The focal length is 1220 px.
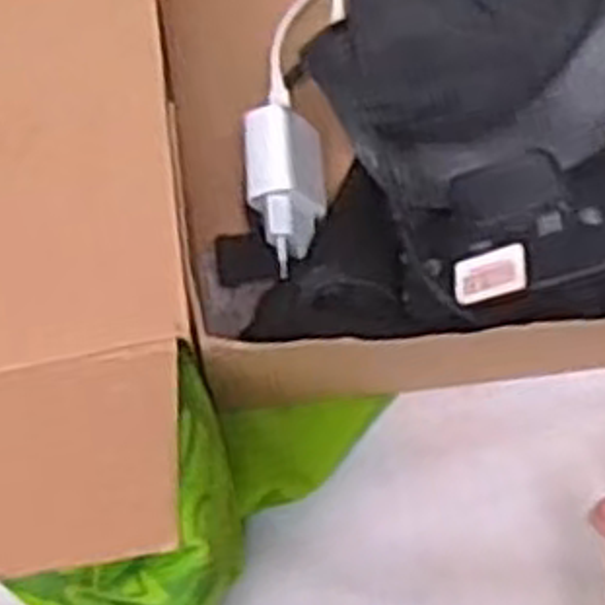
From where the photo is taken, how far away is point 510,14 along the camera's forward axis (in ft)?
1.586

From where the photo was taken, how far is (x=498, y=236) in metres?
0.502

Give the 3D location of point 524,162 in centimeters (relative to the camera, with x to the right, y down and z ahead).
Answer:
(9.2, -5.8, 50.4)

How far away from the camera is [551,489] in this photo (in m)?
0.534

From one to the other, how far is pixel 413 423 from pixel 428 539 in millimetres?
49

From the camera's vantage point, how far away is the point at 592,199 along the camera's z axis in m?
0.483

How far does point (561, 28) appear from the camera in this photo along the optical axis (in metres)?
0.486

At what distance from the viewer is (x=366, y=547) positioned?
523 millimetres

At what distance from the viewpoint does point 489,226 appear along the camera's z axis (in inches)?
19.93

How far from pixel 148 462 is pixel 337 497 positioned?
12.3 centimetres

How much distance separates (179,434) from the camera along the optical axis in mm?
430

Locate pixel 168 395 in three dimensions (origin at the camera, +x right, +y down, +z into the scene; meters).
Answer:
(-0.048, 0.033, 0.441)

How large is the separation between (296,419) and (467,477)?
0.076m

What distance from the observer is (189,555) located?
0.409m

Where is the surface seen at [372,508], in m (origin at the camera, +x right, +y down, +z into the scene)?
(0.029, 0.085, 0.528)

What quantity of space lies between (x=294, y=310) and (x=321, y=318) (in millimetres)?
12
